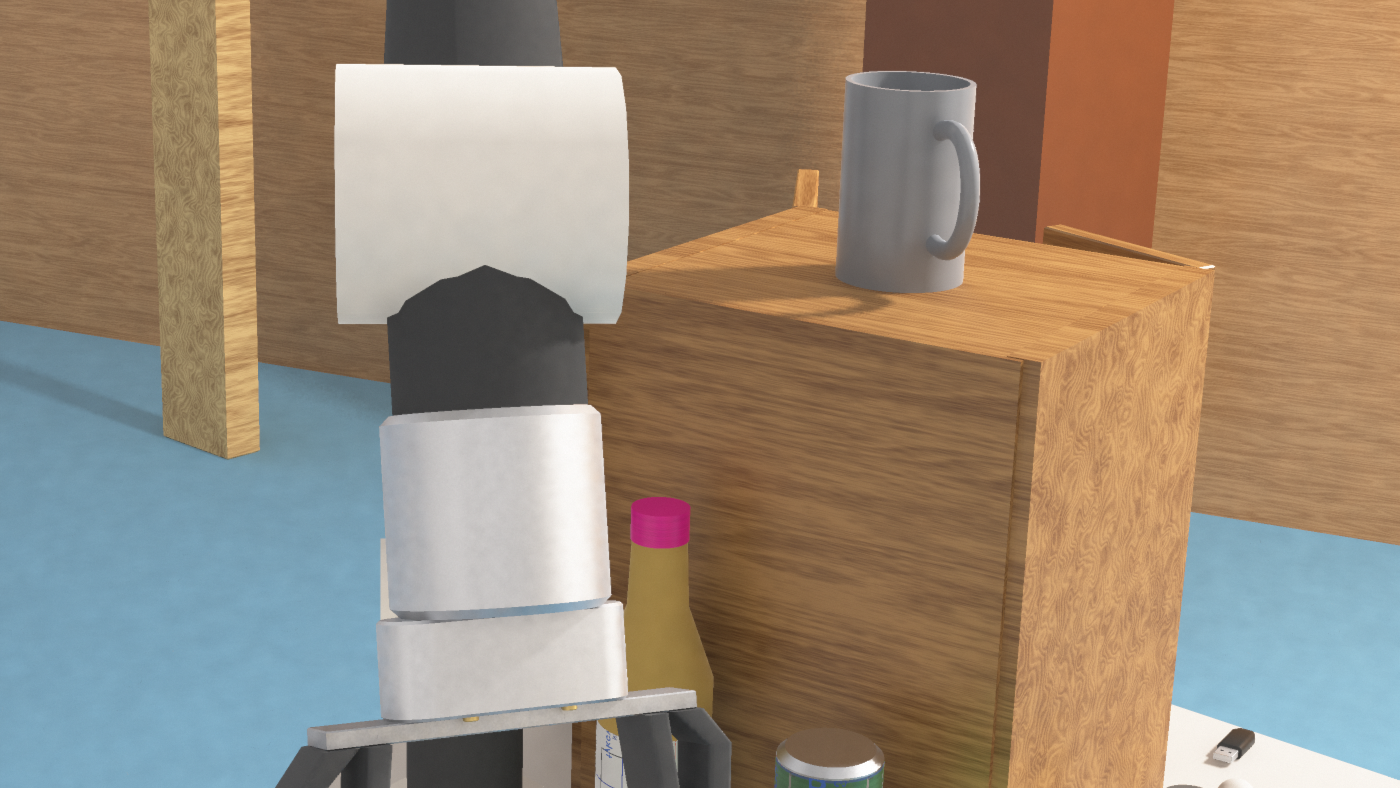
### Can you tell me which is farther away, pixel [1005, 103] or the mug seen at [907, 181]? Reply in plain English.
Pixel [1005, 103], it's more distant.

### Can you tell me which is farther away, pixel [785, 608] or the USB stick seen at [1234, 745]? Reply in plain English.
The USB stick seen at [1234, 745], it's more distant.

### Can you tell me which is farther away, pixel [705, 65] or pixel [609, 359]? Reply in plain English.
Pixel [705, 65], it's more distant.

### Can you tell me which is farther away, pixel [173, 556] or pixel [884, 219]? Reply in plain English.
Pixel [173, 556], it's more distant.

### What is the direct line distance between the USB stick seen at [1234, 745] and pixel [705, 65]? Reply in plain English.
Best guess: 3.00 metres.

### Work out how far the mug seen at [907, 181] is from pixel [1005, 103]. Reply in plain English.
~2.16 metres

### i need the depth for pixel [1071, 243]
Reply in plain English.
Somewhere near 1.35 metres.

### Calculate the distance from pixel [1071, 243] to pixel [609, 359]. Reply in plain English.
I'd say 0.31 metres.

